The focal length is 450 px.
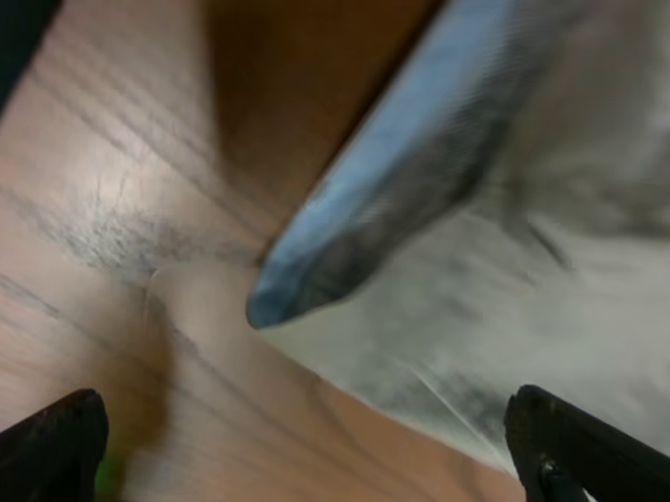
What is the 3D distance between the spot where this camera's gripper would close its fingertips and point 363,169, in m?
0.099

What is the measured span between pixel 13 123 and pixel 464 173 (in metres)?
0.159

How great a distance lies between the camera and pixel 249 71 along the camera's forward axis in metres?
0.147

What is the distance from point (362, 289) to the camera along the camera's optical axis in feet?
0.634

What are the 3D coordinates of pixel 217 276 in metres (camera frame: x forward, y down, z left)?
(0.179, 0.010, 0.047)

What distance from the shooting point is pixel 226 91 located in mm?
148

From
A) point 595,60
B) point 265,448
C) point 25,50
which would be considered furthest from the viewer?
point 265,448

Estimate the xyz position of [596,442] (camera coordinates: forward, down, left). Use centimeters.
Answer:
(7.1, 2.9, -4.0)

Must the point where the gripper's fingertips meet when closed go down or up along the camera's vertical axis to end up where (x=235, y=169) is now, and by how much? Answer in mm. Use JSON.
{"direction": "up", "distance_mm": 63}

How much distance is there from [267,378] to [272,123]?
0.115m

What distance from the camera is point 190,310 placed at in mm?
184

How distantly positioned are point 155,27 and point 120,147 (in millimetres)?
41

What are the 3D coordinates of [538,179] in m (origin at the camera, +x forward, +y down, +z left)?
(0.183, -0.028, -0.080)

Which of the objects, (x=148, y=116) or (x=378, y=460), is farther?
(x=378, y=460)

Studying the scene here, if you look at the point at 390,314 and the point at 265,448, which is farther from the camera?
the point at 265,448

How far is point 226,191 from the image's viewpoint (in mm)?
164

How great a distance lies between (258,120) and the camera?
154mm

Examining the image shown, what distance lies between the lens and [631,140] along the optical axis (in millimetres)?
182

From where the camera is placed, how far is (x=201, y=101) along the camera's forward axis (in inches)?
5.84

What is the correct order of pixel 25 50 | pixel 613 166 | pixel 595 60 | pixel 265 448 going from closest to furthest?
1. pixel 25 50
2. pixel 595 60
3. pixel 613 166
4. pixel 265 448

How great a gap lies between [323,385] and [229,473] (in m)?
0.074

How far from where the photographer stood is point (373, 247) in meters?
0.184

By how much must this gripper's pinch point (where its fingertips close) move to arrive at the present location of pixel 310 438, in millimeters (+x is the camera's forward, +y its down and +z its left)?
(134, 62, 6)

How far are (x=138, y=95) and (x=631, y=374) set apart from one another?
26.8 centimetres

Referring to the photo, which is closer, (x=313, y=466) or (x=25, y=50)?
(x=25, y=50)

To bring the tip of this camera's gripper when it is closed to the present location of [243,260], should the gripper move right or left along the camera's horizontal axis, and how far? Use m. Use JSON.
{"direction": "left", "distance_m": 0.030}

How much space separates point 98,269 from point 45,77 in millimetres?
70
